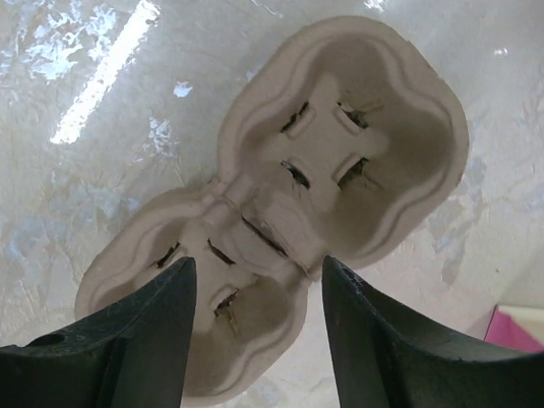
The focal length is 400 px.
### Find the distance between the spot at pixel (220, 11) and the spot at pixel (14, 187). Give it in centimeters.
16.3 centimeters.

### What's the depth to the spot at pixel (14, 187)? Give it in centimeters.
24.0 centimeters.

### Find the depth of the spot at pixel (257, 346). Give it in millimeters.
210 millimeters.

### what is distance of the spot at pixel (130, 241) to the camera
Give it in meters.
0.188 meters.

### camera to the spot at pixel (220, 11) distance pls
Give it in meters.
0.230 meters.

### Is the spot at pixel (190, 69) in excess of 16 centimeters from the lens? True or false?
True.

